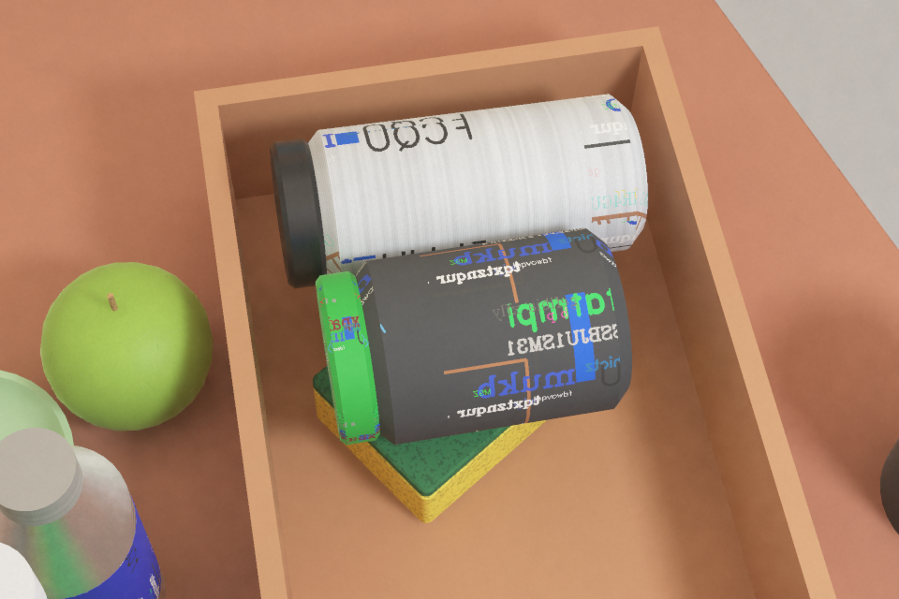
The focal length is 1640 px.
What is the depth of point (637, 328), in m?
0.715
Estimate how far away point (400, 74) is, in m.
0.692
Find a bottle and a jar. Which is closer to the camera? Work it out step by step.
Bottle: at (74, 520), depth ≈ 55.4 cm
Jar: at (458, 183), depth ≈ 63.6 cm
Comparison: 55.4 < 63.6
Answer: bottle
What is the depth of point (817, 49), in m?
1.597
